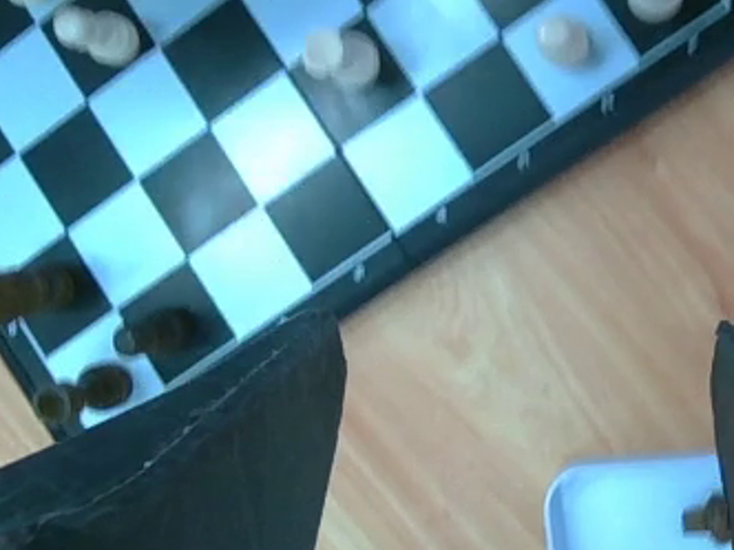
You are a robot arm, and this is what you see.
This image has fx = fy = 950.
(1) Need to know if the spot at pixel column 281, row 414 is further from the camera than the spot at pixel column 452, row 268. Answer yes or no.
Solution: no
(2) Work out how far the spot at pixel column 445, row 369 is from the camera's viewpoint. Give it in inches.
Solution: 12.8 in
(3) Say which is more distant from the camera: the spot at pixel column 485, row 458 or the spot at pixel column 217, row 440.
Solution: the spot at pixel column 485, row 458
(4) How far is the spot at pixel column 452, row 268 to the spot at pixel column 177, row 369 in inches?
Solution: 3.9 in
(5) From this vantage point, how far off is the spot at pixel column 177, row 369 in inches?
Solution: 13.4 in
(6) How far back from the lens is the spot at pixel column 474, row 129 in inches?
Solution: 11.7 in
